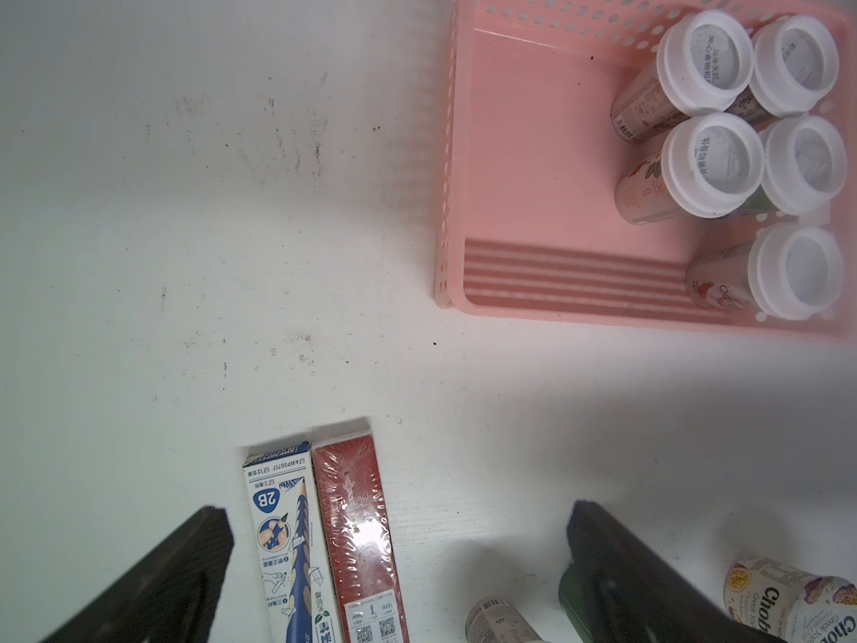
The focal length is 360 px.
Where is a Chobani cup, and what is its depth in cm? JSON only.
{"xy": [695, 79], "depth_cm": 26.4}
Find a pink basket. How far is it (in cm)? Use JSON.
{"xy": [542, 253], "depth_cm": 32.3}
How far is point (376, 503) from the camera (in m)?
0.274
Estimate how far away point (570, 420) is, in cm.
32.3
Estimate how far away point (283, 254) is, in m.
0.285
